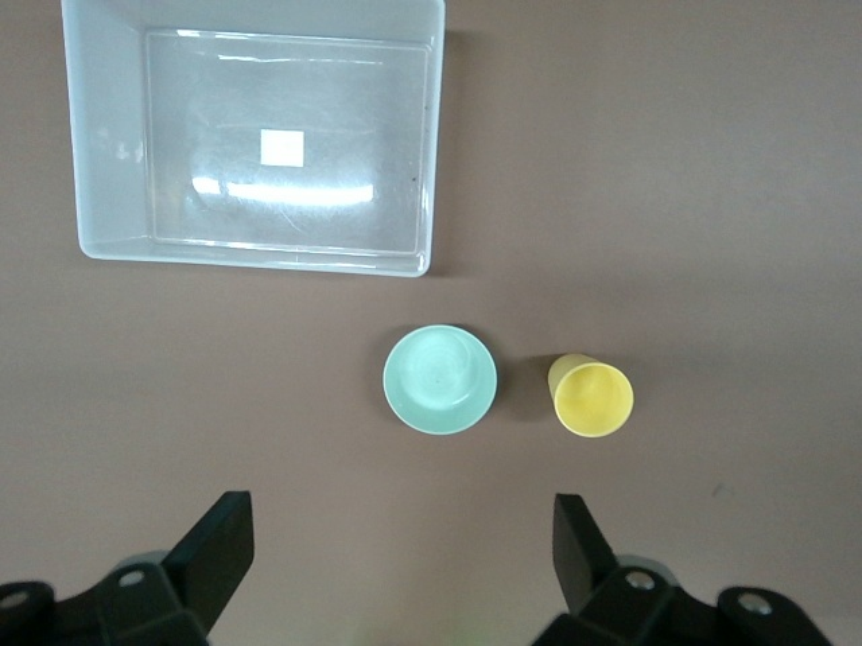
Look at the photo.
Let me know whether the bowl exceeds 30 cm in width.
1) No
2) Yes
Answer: 1
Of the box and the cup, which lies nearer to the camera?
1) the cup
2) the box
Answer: 2
